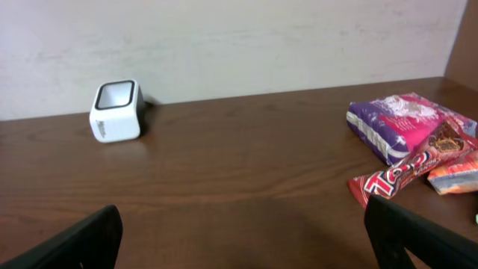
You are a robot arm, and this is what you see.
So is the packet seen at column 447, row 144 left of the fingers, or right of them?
I'd say right.

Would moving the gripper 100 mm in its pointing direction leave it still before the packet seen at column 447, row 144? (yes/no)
Yes.

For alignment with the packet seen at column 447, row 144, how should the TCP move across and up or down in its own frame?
Move the gripper 259 mm right and 65 mm down.

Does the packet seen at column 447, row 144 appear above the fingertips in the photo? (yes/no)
Yes.

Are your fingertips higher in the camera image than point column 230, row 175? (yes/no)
No.

